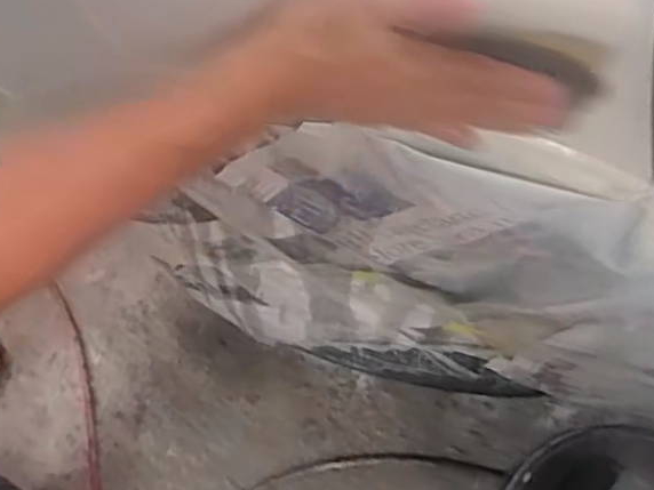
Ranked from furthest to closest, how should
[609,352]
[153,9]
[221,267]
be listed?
[221,267]
[609,352]
[153,9]

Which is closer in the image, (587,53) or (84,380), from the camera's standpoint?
(587,53)

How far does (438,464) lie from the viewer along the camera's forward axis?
44.82 inches

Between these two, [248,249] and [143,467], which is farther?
[143,467]

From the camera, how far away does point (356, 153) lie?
1.622 ft

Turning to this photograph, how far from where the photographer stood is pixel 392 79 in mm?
386

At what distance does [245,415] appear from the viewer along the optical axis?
1.153 metres

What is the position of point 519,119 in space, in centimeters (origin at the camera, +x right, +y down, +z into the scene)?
(11.1, -7.3, 41.5)

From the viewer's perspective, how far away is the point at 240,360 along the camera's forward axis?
3.888 ft

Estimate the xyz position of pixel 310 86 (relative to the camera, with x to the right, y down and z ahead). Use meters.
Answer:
(-0.009, -0.086, 0.383)

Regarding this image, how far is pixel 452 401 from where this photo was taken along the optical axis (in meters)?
1.182

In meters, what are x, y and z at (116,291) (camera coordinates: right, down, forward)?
(-0.362, 0.080, 1.211)

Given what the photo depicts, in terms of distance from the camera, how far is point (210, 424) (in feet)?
3.745

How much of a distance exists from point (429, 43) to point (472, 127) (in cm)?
7.8

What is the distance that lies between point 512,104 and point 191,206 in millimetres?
396

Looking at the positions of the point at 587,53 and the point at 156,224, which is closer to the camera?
the point at 587,53

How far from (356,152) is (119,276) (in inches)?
32.33

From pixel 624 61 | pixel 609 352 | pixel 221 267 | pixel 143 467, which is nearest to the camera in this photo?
pixel 624 61

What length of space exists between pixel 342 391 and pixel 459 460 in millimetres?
211

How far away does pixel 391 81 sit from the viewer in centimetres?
38.8

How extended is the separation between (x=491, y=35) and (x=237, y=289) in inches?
23.95

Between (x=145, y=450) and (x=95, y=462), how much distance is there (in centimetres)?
8.2

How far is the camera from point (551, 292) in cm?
59.8
